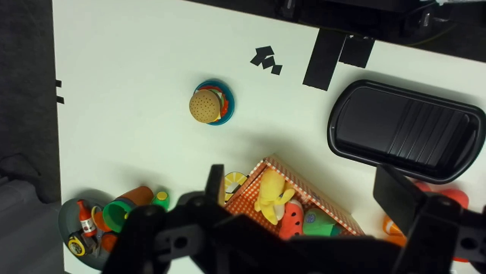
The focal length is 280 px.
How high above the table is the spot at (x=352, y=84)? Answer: 0.7 inches
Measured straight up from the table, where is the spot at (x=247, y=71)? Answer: 0.0 inches
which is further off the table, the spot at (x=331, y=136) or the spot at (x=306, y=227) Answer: The spot at (x=306, y=227)
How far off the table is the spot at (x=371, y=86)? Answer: 0.7 inches
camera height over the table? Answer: 22.7 inches
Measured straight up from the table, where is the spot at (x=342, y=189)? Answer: 0.0 inches
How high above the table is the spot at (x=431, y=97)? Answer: 0.9 inches
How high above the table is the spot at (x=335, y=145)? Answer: 1.1 inches
